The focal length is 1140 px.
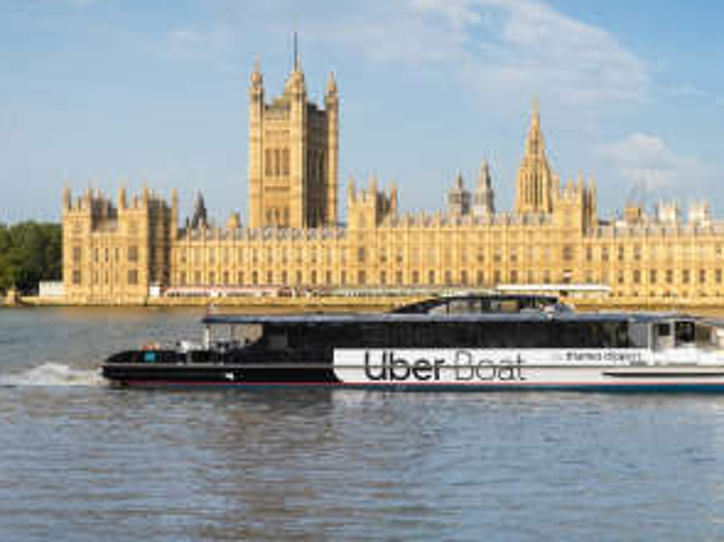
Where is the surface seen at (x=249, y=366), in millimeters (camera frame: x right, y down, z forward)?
(-3377, 2915, 35280)

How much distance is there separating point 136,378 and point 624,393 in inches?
594

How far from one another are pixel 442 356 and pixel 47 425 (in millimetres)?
11688

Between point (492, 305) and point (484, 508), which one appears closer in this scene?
point (484, 508)

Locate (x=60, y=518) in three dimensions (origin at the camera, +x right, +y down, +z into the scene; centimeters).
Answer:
(-440, 366, 1741)

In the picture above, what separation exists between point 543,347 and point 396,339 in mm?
4526

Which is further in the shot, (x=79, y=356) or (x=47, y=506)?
(x=79, y=356)

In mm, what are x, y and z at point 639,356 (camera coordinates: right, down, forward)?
(8149, 2531, 32901)

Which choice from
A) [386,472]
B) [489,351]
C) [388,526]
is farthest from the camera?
[489,351]

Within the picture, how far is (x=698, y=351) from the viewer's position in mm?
32602

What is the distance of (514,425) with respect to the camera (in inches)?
1047

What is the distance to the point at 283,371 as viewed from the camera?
116ft

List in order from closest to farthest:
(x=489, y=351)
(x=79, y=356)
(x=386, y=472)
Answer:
(x=386, y=472) → (x=489, y=351) → (x=79, y=356)

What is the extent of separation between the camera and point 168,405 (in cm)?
3217

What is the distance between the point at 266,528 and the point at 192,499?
8.91ft

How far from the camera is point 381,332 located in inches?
1378

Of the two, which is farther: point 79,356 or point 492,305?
point 79,356

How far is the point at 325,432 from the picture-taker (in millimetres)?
26214

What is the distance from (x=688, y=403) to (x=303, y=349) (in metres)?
11.9

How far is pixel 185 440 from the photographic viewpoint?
1002 inches

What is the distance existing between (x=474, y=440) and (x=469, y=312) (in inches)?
560

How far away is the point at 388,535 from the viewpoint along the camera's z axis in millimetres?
15670

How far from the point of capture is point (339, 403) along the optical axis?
3200 cm
